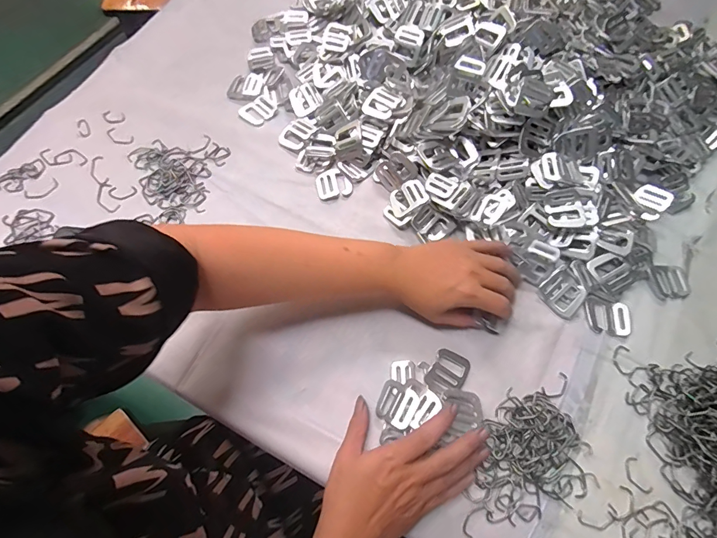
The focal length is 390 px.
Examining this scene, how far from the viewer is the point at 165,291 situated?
27.1 cm

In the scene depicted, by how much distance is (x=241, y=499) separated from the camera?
39.7 centimetres

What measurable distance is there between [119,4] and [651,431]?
1294 millimetres

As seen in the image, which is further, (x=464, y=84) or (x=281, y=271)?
(x=464, y=84)

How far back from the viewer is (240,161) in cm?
51.2

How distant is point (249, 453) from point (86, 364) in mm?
298

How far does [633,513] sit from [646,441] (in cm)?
6.8

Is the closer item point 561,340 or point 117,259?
point 117,259

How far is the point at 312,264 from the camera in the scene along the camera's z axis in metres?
0.369

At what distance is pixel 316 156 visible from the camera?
20.17 inches

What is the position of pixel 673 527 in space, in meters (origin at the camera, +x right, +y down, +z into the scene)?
(0.290, 0.238, 0.361)

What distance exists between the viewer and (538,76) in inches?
18.08

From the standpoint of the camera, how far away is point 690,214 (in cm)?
49.7

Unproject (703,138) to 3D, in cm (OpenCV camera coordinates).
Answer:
(46.6, -17.7, 53.1)

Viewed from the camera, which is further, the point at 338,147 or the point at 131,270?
the point at 338,147

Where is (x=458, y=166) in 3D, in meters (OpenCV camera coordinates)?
(0.122, -0.125, 0.479)

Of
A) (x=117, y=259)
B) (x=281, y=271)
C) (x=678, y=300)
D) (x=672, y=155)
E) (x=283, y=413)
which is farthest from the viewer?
(x=672, y=155)

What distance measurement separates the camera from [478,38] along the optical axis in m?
0.495

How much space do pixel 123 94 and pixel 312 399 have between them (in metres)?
0.496

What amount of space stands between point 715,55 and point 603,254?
388mm

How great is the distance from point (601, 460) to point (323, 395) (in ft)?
0.922

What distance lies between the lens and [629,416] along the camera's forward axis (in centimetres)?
40.0

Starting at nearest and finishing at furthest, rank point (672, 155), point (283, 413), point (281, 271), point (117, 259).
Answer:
point (117, 259)
point (281, 271)
point (283, 413)
point (672, 155)
